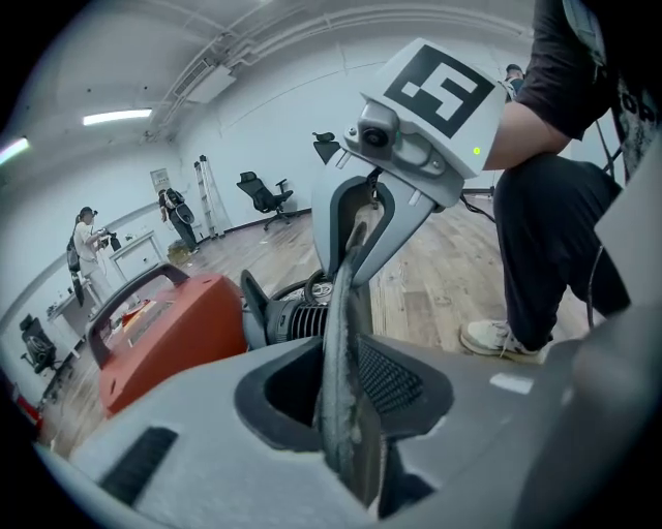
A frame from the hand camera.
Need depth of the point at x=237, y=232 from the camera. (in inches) Close to 123.3 in.
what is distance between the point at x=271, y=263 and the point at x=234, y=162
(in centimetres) ~297.1 cm
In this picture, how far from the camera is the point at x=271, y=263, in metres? 1.238 m or so.
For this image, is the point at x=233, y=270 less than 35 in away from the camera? Nope.
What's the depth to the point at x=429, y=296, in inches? I'd say 23.2 in.
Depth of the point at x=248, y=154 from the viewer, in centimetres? About 248.0 cm.
